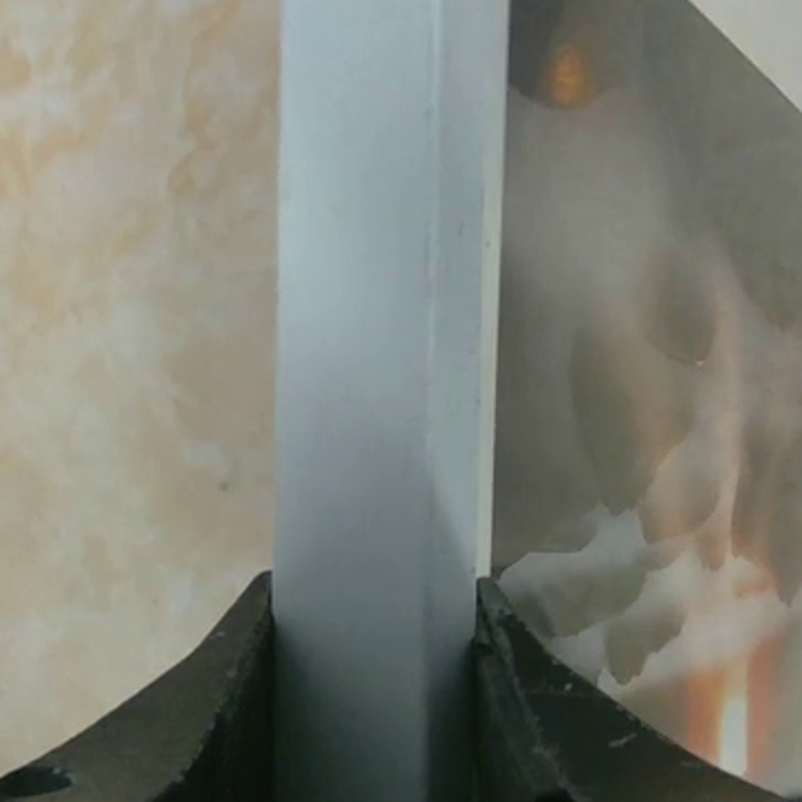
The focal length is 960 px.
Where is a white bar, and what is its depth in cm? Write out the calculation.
Pixel: (391, 146)
Endpoints: (277, 475), (480, 479)
Apparent size = √((480 - 277)² + (479 - 475)²) = 203 px
True size ≈ 2.4 cm
Distance from the camera = focal length · true size / apparent size = 960 · 2.4 / 203 = 11.3 cm
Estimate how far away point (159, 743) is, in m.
0.083
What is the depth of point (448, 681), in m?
0.115
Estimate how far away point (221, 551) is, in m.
0.435
